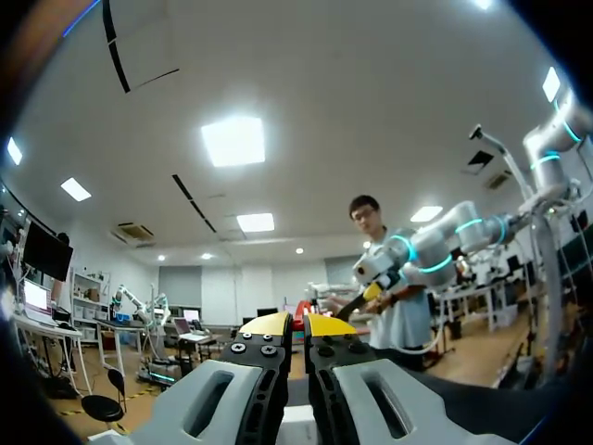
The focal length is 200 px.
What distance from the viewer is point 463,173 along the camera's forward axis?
2513 millimetres

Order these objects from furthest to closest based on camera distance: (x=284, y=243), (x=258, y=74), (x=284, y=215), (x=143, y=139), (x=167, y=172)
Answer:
(x=284, y=243)
(x=284, y=215)
(x=167, y=172)
(x=143, y=139)
(x=258, y=74)

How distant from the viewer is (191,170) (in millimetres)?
1986

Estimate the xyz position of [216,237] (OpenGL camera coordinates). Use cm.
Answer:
(-173.5, -17.6, -377.4)

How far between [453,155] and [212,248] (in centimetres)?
487.5

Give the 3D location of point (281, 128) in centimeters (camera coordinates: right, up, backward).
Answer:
(-19.0, 97.5, -171.7)

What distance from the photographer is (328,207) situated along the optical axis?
10.643ft

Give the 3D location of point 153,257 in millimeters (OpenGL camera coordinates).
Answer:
(-3927, -746, -4115)

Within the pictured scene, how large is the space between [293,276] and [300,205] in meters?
2.454

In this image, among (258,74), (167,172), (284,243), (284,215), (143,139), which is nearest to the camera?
(258,74)

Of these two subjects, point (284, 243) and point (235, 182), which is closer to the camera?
point (235, 182)

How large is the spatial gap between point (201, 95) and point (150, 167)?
1.161 metres

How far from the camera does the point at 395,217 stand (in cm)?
391.5

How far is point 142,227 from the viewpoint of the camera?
290.1cm

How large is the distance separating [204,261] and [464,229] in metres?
5.374

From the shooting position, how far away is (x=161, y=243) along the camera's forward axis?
143.45 inches

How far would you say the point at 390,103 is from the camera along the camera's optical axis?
1.463m

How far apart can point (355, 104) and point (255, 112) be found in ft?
3.016

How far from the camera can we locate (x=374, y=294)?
1.153 ft

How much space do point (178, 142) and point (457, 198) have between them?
5.155m

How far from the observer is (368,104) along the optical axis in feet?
4.907

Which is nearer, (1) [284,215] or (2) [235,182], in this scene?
(2) [235,182]

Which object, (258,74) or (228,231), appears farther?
(228,231)
